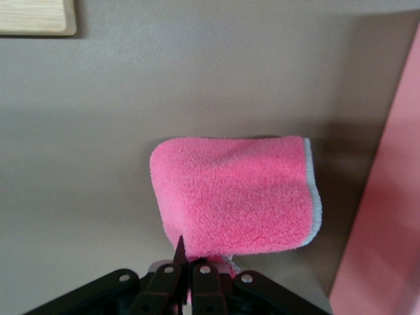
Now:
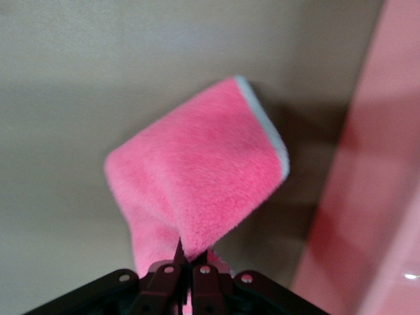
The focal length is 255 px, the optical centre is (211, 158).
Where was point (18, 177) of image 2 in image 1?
[93, 183]
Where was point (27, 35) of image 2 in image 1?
[117, 56]
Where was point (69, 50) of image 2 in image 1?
[154, 68]
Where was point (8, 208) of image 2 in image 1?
[80, 213]
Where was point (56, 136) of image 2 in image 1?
[133, 143]
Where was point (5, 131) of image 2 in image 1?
[86, 141]
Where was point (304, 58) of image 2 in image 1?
[356, 71]
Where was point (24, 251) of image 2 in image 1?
[91, 254]
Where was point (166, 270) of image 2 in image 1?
on the gripper
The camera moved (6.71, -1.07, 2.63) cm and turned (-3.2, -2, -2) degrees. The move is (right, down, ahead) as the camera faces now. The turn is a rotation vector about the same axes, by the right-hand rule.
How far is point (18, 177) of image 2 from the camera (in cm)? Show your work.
Same point in image 1: (93, 183)
Lens distortion: small
With the camera's turn undone = (93, 183) rotated by (3.2, 2, 2) degrees = (103, 165)
Parallax in x = 103 - 18 = 85 px
Pixels from centre = 103 - 211 = -108 px
Depth = (focal length * move right - pixels from centre * move ahead) / parallax = (255 * 6.71 - (-108) * 2.63) / 85 = (1711.05 - (-284.04)) / 85 = 1995.09 / 85 = 23.5 cm
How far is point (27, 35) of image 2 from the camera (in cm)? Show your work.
Same point in image 1: (117, 56)
Lens distortion: small
With the camera's turn undone = (117, 56) rotated by (3.2, 2, 2) degrees = (129, 37)
Parallax in x = 129 - 27 = 102 px
Pixels from centre = 129 - 211 = -82 px
Depth = (focal length * move right - pixels from centre * move ahead) / parallax = (255 * 6.71 - (-82) * 2.63) / 102 = (1711.05 - (-215.66)) / 102 = 1926.71 / 102 = 18.9 cm
